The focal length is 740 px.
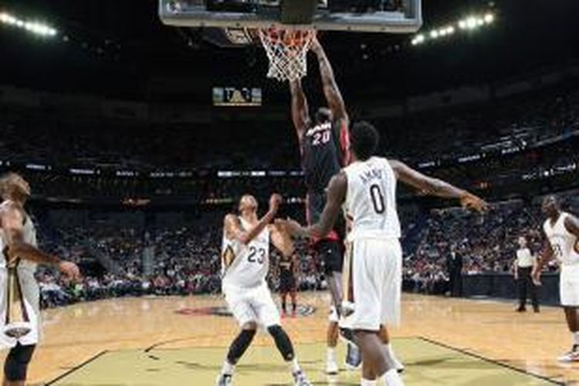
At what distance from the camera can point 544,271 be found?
21.7 metres

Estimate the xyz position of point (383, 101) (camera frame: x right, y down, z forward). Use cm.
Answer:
(547, -533, 4341)

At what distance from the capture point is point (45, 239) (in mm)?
37031

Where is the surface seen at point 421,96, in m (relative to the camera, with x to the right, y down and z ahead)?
(7.59, -5.51, 42.69)

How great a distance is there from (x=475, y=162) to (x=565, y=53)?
21.9ft

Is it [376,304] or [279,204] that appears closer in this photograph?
[376,304]

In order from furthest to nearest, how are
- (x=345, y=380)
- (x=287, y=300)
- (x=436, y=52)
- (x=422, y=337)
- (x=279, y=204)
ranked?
1. (x=436, y=52)
2. (x=287, y=300)
3. (x=422, y=337)
4. (x=345, y=380)
5. (x=279, y=204)

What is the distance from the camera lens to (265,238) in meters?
8.18

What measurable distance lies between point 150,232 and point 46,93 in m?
9.50

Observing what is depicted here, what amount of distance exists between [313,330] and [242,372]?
575 centimetres

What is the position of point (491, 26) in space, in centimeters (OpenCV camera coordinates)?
(925, -763, 3412)

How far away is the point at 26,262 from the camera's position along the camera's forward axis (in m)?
5.88

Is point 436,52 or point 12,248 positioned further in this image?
point 436,52

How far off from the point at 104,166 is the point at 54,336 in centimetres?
2559

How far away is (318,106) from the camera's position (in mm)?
42875

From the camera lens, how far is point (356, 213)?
5523 mm

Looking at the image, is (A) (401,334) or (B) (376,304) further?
(A) (401,334)

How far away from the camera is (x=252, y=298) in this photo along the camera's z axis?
7.82 metres

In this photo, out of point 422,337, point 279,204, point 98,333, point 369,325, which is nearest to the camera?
point 369,325

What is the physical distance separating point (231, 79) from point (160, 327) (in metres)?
26.8

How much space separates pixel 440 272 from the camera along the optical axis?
31000 millimetres

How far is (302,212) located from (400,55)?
10323mm

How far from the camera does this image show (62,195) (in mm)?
39250
